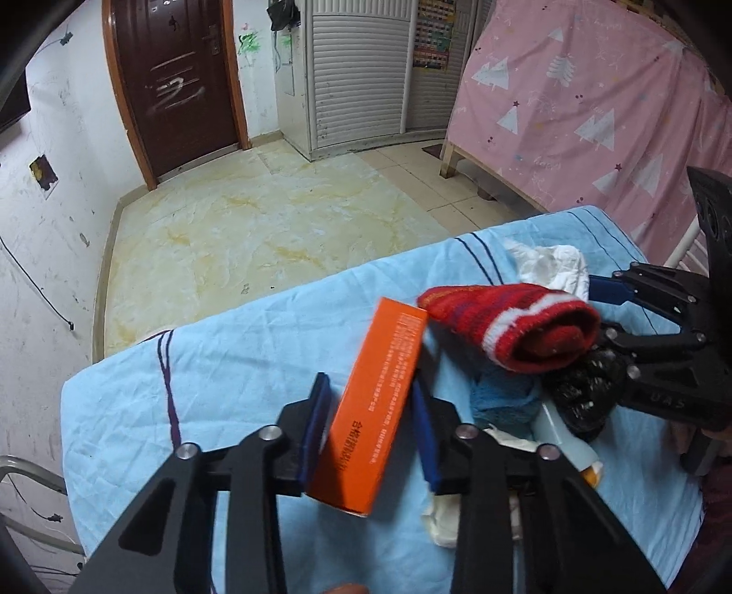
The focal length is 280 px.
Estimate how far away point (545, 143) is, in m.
0.96
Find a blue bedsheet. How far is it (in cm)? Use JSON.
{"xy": [219, 374], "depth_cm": 12.5}
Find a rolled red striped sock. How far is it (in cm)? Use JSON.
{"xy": [516, 329], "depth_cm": 8.7}
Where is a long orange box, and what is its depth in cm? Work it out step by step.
Pixel: (379, 402)
Edge pixels: (342, 395), (400, 416)
Apparent size = √((400 − 342)² + (416 − 395)²) = 62 px
Actual size ≈ 2.3 cm
Distance from the camera = focal length × actual size / apparent size = 280 × 2.3 / 62 = 10.4 cm
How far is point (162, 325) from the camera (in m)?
0.97
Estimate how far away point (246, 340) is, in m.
0.14
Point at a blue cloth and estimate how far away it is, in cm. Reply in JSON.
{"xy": [503, 397], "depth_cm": 10.6}
